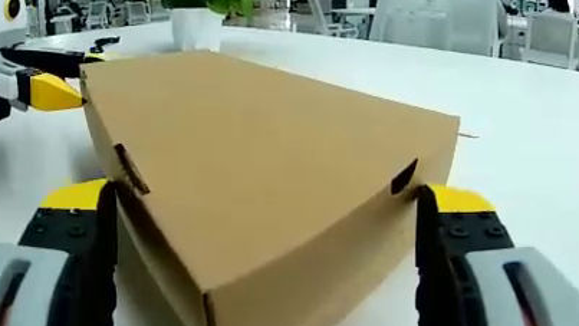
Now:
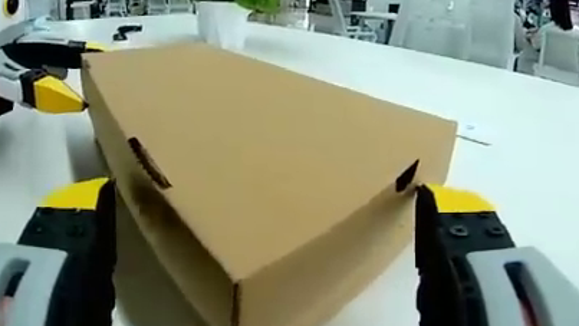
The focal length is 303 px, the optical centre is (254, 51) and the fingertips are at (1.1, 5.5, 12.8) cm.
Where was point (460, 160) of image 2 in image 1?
[460, 157]
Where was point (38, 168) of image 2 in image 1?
[33, 174]
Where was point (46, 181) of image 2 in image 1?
[43, 186]
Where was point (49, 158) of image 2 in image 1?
[44, 165]
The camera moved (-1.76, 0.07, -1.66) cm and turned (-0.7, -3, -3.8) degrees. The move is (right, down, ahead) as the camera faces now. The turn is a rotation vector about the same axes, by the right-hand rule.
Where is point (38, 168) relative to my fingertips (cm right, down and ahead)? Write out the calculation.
Match in image 1: (33, 174)
Lens distortion: too large to triangulate
Depth by eye ≈ 21.6 cm
Right of the camera ≈ -20.5 cm
Down from the camera ≈ 11.1 cm
Offset = (right, down, depth) - fingertips = (-20.5, 11.1, 21.6) - (1.1, 5.5, 12.8) = (-21.6, 5.6, 8.8) cm
Is that point where the fingertips would close? no
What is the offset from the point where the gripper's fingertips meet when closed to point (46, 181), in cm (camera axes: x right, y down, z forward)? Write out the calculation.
Match in image 1: (43, 186)
Lens distortion: too large to triangulate
Depth by eye ≈ 20.1 cm
Right of the camera ≈ -18.3 cm
Down from the camera ≈ 11.4 cm
Offset = (right, down, depth) - fingertips = (-18.3, 11.4, 20.1) - (1.1, 5.5, 12.8) = (-19.4, 5.9, 7.3) cm
Is that point where the fingertips would close? no
